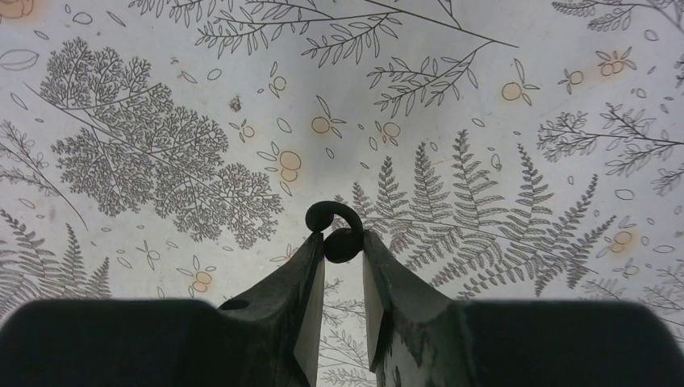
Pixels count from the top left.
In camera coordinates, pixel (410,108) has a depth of 16.2 cm.
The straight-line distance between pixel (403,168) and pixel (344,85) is 5.0 cm.
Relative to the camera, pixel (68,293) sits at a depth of 22.1 cm.
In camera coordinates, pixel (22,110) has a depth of 17.0 cm.
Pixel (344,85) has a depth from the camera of 15.9 cm.
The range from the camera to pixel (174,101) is 16.5 cm.
